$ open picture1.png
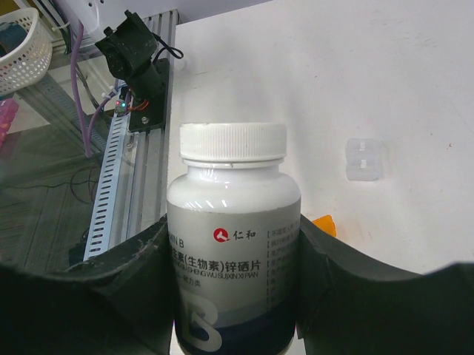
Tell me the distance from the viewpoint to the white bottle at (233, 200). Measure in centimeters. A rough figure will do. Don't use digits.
Nine centimetres.

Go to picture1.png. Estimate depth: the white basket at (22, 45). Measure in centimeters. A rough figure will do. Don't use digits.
Sixty-three centimetres.

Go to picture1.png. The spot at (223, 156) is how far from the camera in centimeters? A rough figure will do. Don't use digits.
Nine centimetres.

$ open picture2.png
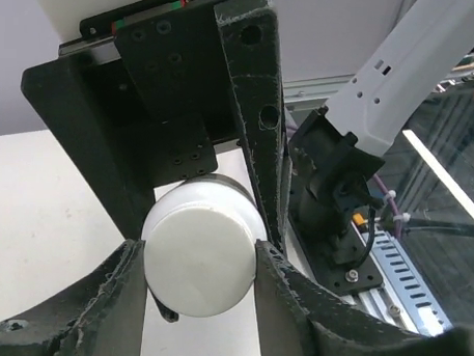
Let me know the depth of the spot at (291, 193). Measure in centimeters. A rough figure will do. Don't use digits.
Fifty-five centimetres.

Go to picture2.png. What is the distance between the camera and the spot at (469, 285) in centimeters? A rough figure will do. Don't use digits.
Forty-six centimetres.

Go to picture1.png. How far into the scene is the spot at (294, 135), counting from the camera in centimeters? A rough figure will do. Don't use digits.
Forty-five centimetres.

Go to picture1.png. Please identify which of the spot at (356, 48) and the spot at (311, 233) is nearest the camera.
The spot at (311, 233).

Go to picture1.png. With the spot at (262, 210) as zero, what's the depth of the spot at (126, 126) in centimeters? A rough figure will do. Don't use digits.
Forty-six centimetres.

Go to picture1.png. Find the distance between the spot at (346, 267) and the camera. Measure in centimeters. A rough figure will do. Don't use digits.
Seven centimetres.

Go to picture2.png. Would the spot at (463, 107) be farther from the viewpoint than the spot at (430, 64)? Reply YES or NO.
YES.

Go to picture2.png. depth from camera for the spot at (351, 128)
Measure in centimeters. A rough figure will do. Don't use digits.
Thirty-nine centimetres.

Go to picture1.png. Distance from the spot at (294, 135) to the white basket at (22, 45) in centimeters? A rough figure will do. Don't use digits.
Sixty-four centimetres.

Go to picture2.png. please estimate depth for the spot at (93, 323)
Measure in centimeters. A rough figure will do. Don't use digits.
Eight centimetres.

